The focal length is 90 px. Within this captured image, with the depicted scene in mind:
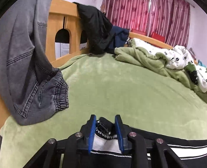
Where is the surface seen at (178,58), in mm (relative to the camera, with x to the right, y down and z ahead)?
(574, -216, 500)

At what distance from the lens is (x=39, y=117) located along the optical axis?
0.182 m

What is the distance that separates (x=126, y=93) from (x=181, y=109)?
287 millimetres

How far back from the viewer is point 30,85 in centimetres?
22.7

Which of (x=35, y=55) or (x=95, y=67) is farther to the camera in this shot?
(x=95, y=67)

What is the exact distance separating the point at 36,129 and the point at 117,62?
2.018 feet

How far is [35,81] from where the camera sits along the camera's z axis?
253 mm

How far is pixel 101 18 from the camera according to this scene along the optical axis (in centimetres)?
55.2

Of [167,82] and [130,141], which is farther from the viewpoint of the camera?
[167,82]

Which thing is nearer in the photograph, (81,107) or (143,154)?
(143,154)

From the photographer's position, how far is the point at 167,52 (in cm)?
54.0

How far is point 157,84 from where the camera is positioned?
44.1 cm

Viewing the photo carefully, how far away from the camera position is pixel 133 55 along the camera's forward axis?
0.650 m

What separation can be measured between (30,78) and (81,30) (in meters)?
0.476

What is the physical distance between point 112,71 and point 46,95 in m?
0.350

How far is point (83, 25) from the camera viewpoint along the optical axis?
0.502m

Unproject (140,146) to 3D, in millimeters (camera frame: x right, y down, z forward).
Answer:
(28, 46, 51)
